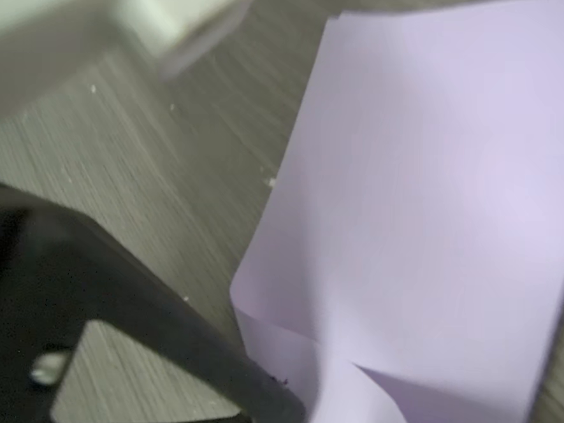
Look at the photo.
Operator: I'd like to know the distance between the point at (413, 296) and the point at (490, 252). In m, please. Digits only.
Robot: 0.023
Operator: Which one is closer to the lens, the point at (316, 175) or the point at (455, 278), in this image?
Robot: point at (455, 278)
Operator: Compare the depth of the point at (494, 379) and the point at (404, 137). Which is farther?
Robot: point at (404, 137)
